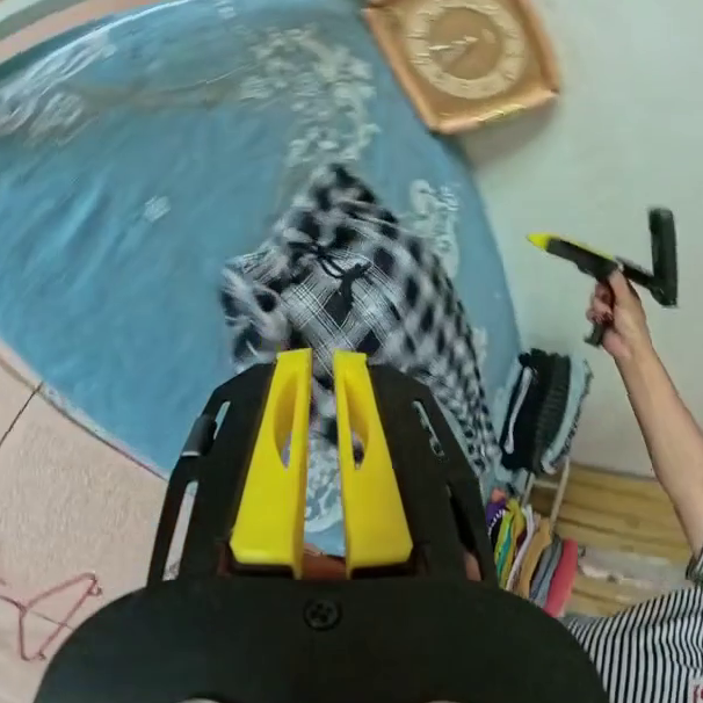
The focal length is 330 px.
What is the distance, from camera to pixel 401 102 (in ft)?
2.551

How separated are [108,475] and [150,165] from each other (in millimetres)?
1000

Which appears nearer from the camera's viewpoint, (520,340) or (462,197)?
(462,197)

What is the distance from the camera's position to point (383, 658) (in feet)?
0.128

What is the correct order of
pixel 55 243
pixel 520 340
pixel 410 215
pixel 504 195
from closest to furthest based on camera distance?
1. pixel 55 243
2. pixel 410 215
3. pixel 504 195
4. pixel 520 340

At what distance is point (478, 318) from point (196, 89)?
1094 millimetres

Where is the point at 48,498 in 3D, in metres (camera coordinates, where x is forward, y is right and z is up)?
(0.687, -0.965, -0.464)

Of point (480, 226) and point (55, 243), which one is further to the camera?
point (480, 226)

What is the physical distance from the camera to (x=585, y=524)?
1966 millimetres

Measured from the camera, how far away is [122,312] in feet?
1.132

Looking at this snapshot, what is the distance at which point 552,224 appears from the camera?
1.120 metres

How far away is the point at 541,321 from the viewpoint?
59.88 inches

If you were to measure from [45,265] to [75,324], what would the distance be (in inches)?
3.23

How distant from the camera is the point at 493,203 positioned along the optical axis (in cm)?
118.4

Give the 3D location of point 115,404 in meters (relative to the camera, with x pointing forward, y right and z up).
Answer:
(0.347, -0.302, -0.065)

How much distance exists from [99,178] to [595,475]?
10.699 feet

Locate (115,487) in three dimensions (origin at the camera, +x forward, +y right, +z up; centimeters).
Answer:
(87.2, -80.3, -46.3)

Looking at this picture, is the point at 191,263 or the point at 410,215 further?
the point at 410,215

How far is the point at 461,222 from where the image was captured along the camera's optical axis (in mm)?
1038

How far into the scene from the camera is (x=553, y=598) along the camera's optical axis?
1.422m

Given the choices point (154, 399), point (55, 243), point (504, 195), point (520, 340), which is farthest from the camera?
point (520, 340)

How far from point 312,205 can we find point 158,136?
27.7 centimetres

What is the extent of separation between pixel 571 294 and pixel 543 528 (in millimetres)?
1140
